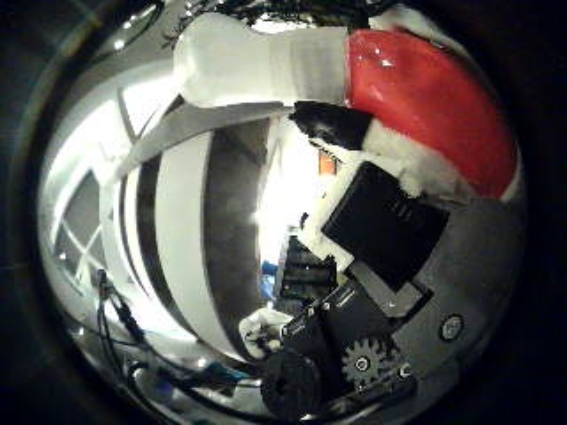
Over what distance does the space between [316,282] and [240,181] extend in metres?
3.256

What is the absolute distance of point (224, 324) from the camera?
6.228 feet

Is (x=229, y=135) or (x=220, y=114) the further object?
(x=229, y=135)

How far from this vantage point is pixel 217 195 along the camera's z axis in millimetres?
1880

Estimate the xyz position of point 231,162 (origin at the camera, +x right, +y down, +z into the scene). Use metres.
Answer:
(-0.861, -0.802, 2.116)

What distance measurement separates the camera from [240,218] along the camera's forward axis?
8.107 ft

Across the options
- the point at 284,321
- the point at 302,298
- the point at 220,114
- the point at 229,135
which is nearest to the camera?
the point at 284,321

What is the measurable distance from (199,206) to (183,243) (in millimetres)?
688

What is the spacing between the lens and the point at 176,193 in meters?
1.723

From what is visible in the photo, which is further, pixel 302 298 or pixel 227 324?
pixel 302 298

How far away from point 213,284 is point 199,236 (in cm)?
84.0

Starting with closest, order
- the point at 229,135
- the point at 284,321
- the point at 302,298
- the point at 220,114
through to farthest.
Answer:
the point at 284,321 → the point at 220,114 → the point at 229,135 → the point at 302,298

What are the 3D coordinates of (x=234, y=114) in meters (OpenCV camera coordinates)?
(-0.645, -1.294, 1.526)

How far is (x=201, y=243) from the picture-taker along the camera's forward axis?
1.622 metres

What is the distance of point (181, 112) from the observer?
145.4cm

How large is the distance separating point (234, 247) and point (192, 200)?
1135 millimetres

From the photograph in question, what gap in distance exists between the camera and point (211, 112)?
1470 mm

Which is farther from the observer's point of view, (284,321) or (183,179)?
(183,179)

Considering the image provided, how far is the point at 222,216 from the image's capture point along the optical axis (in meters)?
2.019

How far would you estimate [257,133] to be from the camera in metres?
2.765

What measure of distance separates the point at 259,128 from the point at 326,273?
13.761 feet

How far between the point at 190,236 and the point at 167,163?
142.0 centimetres

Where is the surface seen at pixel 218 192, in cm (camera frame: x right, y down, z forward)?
(-95.9, -26.3, 191.4)
